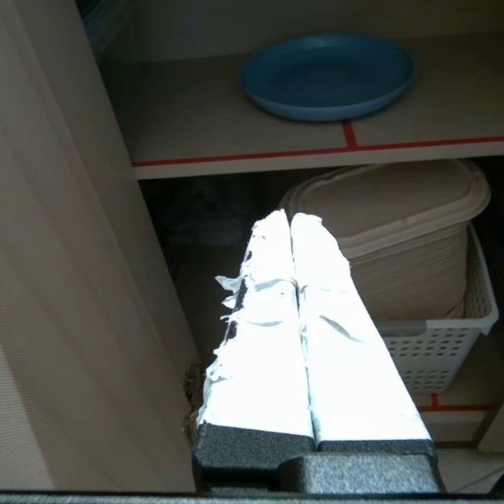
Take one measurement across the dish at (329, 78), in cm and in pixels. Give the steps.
True span: about 19.5 cm
Endpoints: (239, 78), (414, 78)
Span in pixels = 414 - 239 = 175 px
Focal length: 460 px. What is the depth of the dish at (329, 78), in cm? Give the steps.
Distance from the camera = focal length * true span / span in pixels = 460 * 19.5 / 175 = 51.3 cm
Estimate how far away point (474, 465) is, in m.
0.674
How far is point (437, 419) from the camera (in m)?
0.633
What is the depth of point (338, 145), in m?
0.447
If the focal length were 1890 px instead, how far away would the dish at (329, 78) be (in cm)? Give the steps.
Distance from the camera = focal length * true span / span in pixels = 1890 * 19.5 / 175 = 210.6 cm
